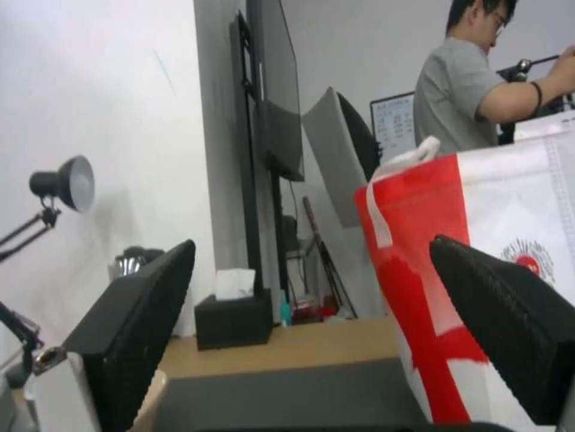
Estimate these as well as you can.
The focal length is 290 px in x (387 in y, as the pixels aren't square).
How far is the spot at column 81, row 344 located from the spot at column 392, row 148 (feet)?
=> 8.9 ft.
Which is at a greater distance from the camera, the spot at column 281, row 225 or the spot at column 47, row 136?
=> The spot at column 281, row 225.
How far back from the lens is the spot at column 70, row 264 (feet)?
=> 3.3 ft.
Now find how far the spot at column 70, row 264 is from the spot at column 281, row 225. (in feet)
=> 3.0 ft.
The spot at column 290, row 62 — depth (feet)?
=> 4.7 ft.
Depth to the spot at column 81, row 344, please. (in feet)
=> 0.2 ft.
